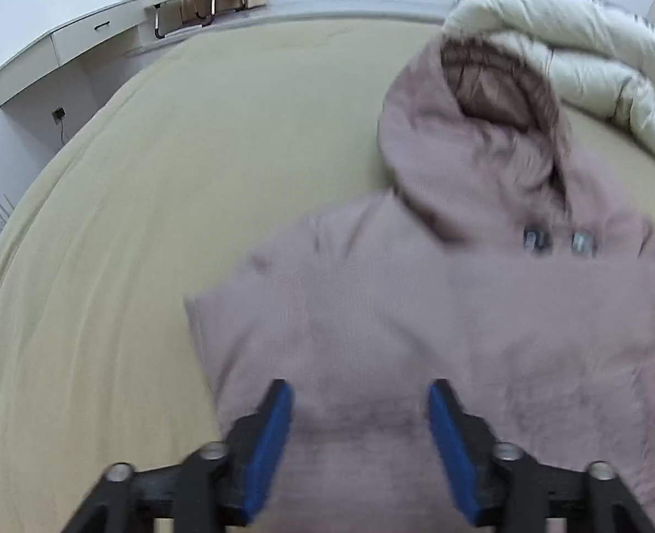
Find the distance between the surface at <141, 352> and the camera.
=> 198 millimeters
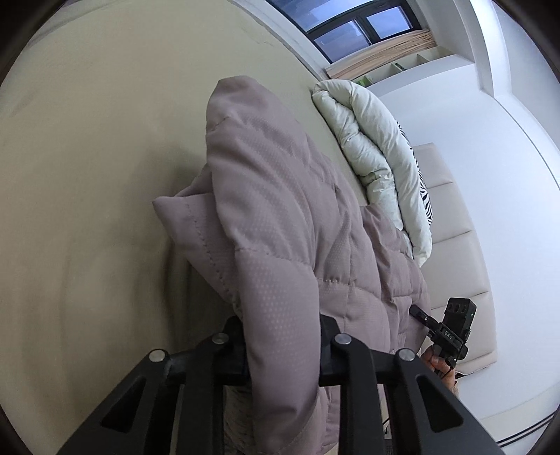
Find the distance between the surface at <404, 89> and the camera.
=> 1532 millimeters
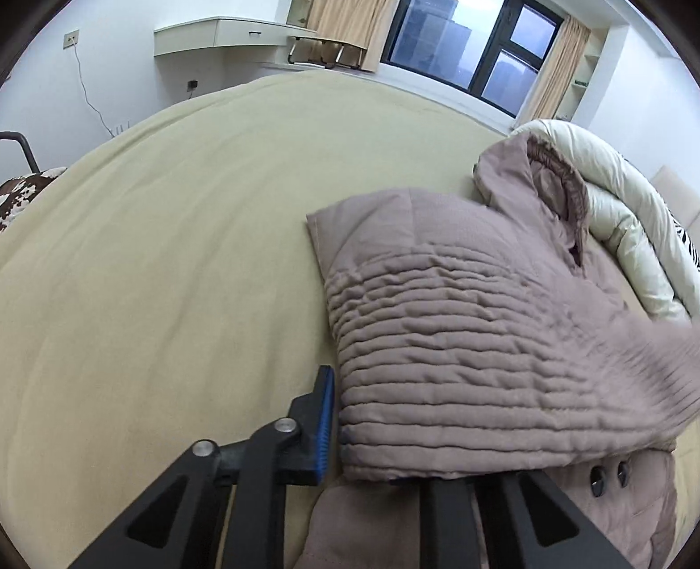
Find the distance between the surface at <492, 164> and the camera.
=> 305 millimeters
